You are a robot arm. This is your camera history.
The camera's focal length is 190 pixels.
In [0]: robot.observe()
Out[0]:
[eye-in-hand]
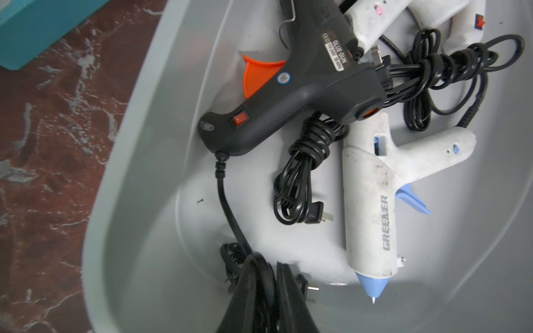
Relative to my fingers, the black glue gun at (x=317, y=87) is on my right.
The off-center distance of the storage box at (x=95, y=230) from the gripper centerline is 3 in to the left.
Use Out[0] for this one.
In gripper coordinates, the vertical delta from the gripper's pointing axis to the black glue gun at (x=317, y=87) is 3 in up.
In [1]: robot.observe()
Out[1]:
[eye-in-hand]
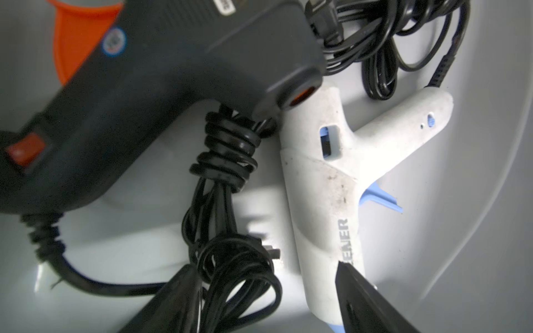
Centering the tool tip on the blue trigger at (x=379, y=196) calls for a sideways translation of 3 in to the right.
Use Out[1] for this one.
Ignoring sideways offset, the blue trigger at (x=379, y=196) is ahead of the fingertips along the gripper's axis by 2 in.
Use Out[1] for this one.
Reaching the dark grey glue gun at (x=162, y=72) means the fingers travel 1 in to the left, 3 in up and 0 in forward.
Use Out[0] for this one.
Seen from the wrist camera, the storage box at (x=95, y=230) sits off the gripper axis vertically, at 1 in up.
